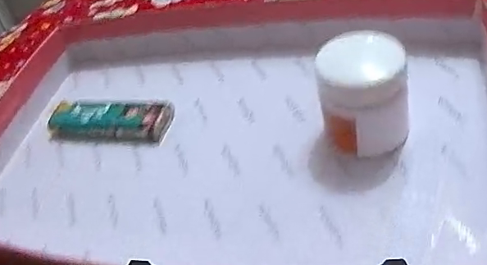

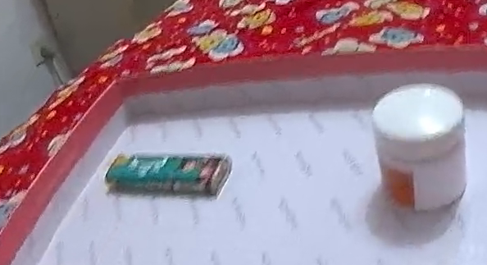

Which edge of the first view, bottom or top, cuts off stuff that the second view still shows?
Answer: Top.
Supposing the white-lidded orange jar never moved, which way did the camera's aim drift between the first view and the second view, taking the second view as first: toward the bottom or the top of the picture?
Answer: The bottom.
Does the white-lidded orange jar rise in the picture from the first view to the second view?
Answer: No.
